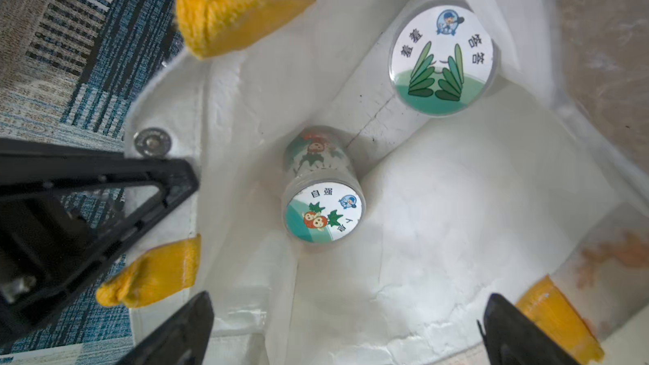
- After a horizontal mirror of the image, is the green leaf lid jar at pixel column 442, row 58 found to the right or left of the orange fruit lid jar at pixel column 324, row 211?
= left
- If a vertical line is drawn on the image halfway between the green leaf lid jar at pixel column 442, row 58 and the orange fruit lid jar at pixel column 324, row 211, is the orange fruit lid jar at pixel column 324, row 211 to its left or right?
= left
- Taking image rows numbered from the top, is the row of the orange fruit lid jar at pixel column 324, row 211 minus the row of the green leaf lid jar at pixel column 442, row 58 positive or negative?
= positive
